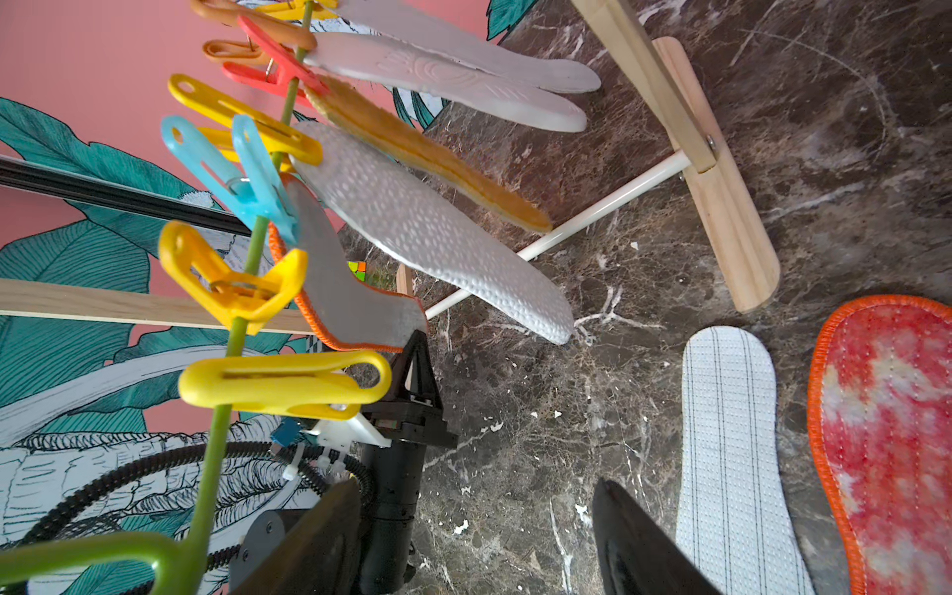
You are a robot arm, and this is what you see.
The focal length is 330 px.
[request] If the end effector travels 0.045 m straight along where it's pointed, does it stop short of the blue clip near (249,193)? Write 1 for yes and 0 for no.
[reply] 1
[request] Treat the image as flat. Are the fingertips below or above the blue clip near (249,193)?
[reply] Below
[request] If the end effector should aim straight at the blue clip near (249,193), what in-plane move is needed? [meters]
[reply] Left: 0.093 m / up: 0.065 m
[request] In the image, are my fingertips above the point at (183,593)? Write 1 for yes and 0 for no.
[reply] 1
